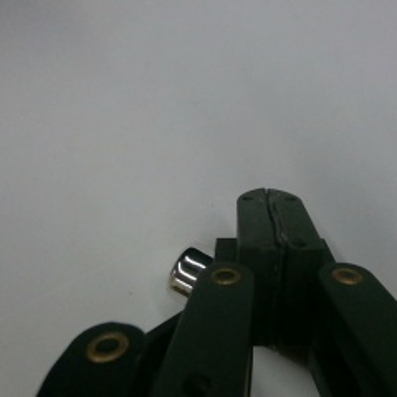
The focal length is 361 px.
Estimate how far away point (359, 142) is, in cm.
14.2
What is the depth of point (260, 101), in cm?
15.3
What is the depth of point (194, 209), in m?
0.135
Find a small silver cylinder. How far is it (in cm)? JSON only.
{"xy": [185, 271], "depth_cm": 12.3}
